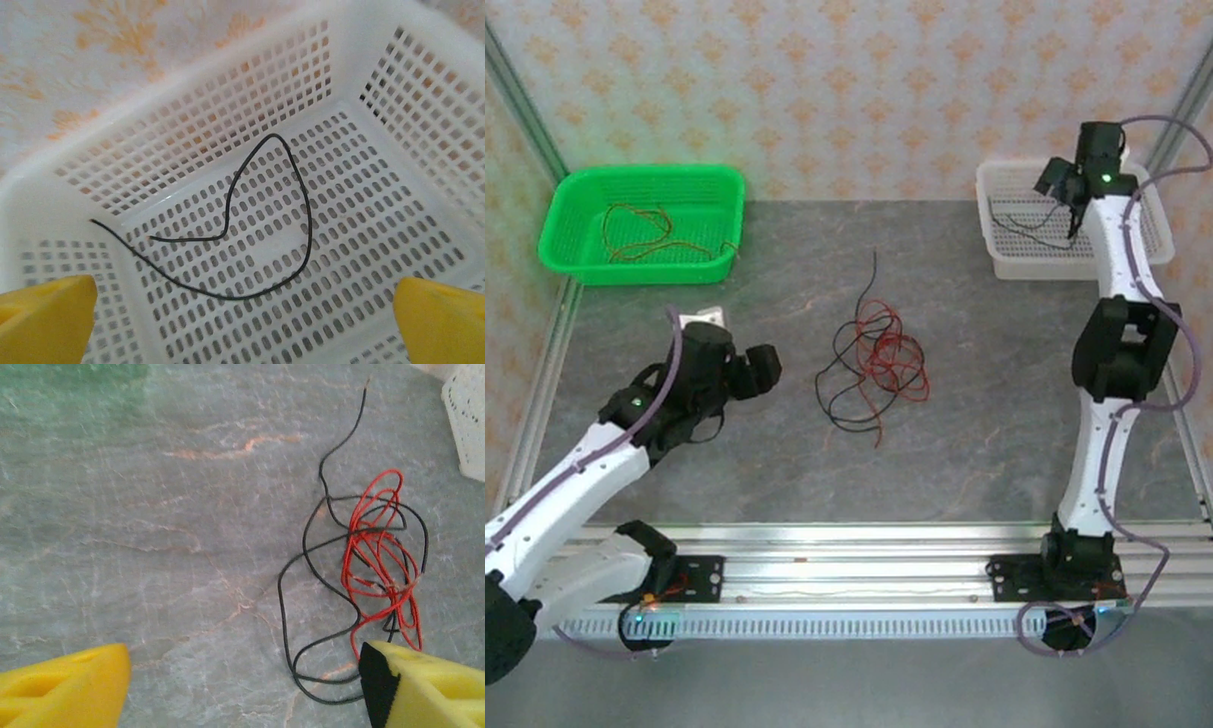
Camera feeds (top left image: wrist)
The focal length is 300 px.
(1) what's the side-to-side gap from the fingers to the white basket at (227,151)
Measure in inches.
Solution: 0.7 inches to the left
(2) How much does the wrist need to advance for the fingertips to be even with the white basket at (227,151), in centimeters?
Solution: 20.9 centimeters
